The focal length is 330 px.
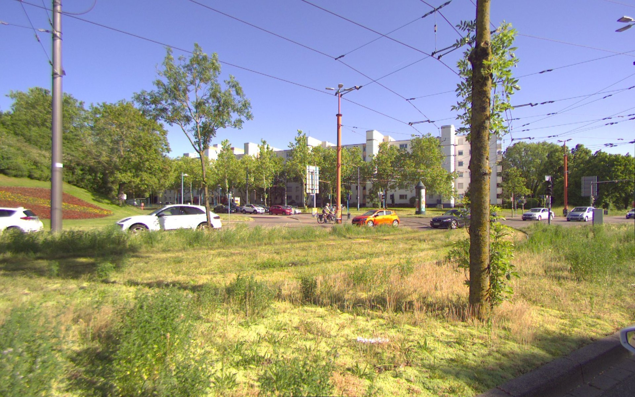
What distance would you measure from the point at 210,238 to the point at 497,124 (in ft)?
30.5

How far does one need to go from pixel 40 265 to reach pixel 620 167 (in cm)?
9253

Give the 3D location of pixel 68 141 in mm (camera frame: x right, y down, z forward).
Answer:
(-39596, -9020, 51250)

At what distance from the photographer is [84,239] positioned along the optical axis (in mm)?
8648

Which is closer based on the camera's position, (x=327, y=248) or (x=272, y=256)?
(x=272, y=256)

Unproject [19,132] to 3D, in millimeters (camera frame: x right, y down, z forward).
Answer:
(-33924, -7429, 36701)

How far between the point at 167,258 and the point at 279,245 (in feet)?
11.1

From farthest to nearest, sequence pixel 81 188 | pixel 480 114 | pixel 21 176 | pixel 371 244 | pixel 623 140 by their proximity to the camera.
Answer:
pixel 81 188 → pixel 21 176 → pixel 623 140 → pixel 371 244 → pixel 480 114

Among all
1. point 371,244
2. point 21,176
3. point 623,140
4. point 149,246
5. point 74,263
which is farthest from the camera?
point 21,176

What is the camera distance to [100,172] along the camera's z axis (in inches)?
1507

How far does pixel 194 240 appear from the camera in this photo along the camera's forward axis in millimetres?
10268

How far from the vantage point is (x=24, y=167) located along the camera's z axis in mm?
31782

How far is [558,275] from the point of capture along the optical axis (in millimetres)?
6016

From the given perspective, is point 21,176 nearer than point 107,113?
Yes

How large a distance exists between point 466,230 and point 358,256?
4.77 m

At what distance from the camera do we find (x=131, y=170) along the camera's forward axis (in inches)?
1377

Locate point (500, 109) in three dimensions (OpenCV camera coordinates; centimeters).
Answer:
(209, -102, 377)

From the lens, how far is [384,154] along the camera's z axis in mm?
66524

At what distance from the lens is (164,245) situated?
9581 mm

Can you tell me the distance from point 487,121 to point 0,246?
34.5ft

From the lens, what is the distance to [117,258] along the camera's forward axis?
7.40 m

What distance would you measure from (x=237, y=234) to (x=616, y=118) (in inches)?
962

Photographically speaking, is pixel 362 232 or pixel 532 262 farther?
pixel 362 232
